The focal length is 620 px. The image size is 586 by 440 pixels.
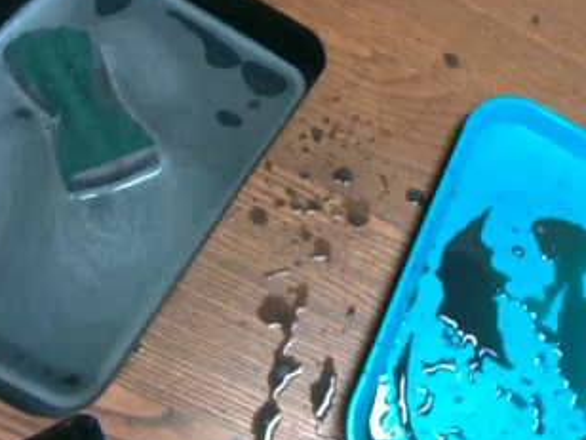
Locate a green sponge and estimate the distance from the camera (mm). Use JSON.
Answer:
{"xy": [82, 117], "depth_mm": 368}

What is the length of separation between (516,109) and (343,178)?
0.473ft

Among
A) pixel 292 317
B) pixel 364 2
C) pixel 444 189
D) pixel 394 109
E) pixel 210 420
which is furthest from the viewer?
pixel 364 2

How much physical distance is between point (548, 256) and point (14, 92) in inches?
13.91

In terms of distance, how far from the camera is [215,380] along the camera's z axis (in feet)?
1.168

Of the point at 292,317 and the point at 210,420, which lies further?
the point at 292,317

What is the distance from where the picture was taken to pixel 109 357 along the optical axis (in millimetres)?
348

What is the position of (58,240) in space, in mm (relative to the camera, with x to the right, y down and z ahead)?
(-126, 12, 367)

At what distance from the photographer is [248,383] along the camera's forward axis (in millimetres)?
357

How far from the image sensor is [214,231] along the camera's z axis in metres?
0.387

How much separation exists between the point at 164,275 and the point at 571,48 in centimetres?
37.2

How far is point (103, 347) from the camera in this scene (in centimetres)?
34.9

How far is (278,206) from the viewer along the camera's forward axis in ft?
1.311

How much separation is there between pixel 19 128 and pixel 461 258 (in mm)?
277

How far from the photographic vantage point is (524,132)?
0.445 m

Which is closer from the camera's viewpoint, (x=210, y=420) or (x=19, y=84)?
(x=210, y=420)

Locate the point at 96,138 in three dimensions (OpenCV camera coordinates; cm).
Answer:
(-10.6, -4.5, 36.6)

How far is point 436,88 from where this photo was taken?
1.485 ft
